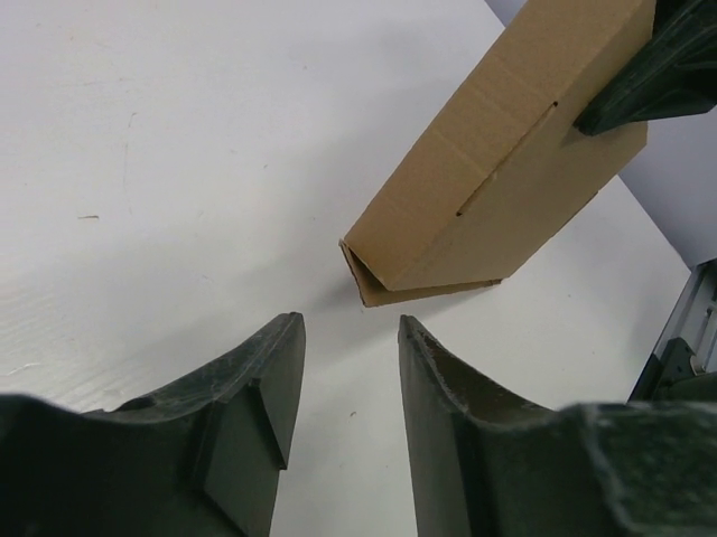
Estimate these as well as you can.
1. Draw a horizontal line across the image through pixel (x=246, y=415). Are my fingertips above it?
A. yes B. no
A
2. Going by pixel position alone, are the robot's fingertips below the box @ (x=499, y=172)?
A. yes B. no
A
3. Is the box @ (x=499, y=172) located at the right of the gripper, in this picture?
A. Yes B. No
A
